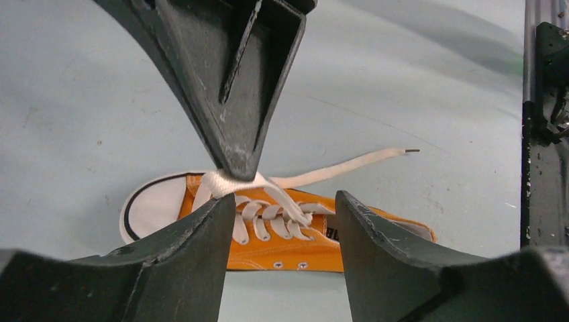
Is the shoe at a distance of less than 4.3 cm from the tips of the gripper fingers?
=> No.
